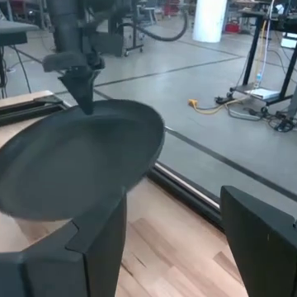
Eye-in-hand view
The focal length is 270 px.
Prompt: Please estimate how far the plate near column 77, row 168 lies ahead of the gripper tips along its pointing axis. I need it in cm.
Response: 26 centimetres.

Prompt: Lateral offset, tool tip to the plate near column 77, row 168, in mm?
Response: 113 millimetres to the left.

